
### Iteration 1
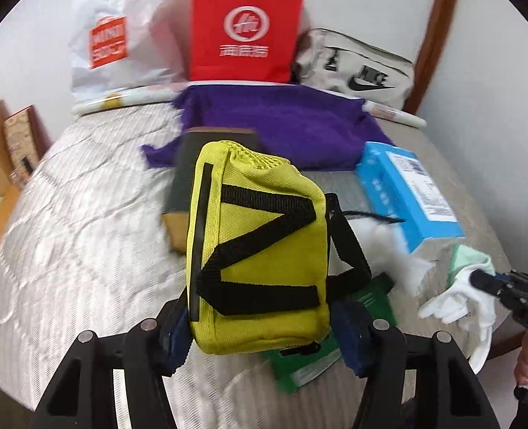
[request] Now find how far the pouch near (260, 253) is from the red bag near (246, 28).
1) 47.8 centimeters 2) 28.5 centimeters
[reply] 1
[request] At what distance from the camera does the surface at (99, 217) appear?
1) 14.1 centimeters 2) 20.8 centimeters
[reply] 2
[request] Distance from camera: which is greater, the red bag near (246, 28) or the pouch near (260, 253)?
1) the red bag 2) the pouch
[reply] 1
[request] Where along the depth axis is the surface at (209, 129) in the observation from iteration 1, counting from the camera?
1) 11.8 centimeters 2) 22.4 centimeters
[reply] 2

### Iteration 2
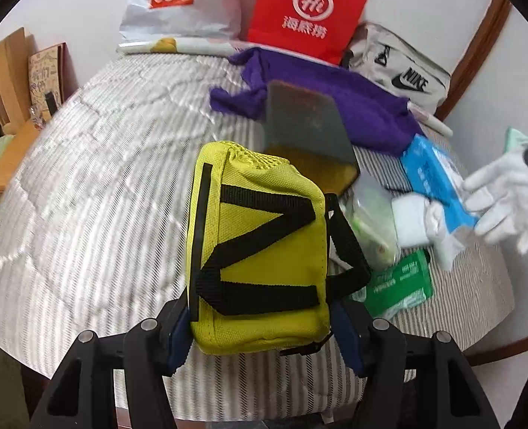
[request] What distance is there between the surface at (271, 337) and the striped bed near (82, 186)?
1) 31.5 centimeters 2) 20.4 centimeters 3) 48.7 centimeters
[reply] 2
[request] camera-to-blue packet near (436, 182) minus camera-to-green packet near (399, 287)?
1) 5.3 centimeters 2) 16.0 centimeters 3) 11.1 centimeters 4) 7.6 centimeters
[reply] 1
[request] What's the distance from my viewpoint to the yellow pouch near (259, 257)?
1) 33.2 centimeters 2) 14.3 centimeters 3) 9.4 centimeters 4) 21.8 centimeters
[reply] 3
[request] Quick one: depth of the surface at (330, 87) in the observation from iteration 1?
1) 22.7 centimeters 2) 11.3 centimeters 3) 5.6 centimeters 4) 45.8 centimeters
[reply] 4
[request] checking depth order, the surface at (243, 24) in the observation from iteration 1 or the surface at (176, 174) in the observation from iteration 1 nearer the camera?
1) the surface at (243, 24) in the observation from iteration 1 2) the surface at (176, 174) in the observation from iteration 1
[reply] 2
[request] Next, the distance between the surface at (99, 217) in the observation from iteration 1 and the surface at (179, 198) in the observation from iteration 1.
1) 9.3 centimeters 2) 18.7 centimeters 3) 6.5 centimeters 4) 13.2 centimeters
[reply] 4
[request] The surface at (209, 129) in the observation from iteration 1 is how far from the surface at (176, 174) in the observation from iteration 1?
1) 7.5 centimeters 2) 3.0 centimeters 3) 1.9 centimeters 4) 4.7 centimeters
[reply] 1
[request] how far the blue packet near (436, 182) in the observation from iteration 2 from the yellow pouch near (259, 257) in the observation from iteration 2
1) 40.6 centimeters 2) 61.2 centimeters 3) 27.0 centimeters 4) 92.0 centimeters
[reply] 3
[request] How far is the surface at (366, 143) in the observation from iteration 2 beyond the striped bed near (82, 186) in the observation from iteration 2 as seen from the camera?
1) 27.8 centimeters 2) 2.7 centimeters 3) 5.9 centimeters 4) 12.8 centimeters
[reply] 4
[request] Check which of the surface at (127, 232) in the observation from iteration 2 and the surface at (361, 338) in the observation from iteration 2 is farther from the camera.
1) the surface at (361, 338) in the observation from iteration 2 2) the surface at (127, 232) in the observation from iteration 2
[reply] 2
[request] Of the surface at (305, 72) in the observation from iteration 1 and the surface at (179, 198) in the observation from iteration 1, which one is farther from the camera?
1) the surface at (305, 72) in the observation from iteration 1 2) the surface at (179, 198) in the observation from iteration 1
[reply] 1
